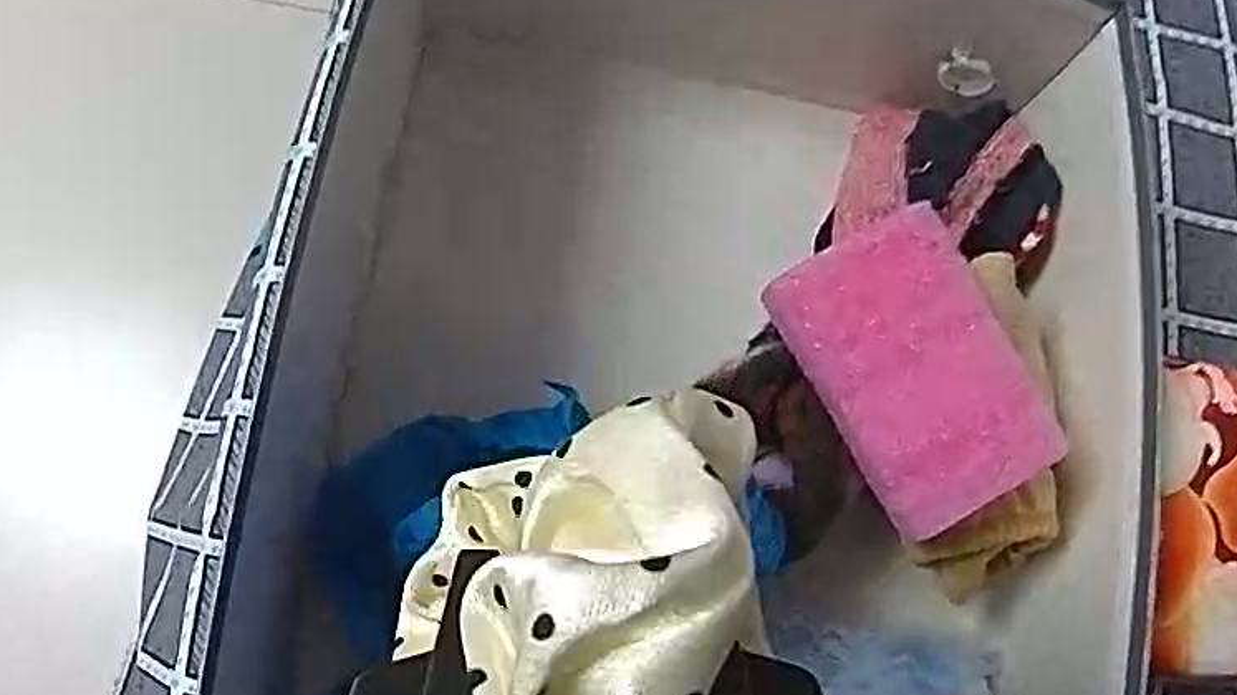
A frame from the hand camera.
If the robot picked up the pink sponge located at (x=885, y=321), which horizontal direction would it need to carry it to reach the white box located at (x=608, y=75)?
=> left
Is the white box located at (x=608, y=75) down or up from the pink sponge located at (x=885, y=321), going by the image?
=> up
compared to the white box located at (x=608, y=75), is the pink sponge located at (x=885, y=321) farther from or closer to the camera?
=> closer
